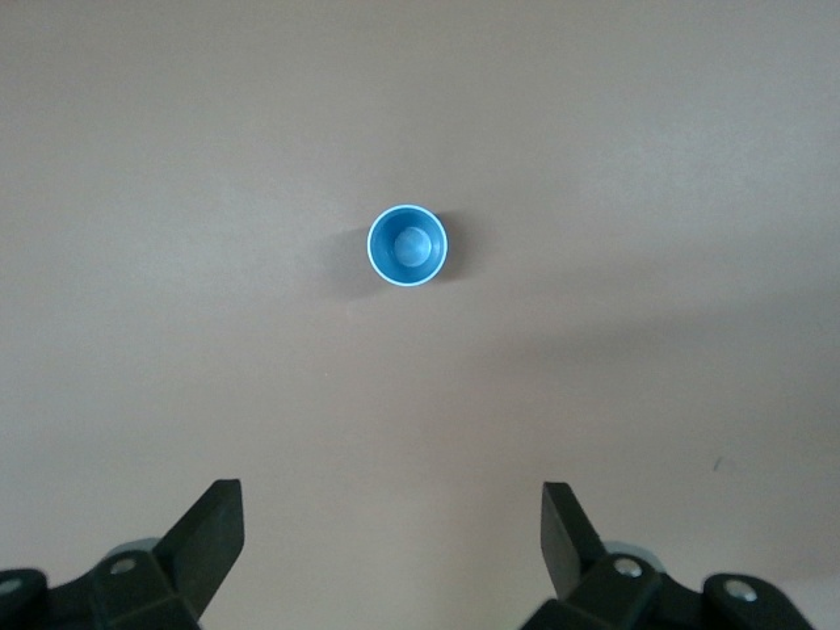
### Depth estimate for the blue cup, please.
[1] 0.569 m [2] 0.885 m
1

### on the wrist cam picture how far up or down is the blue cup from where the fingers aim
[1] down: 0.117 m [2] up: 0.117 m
2

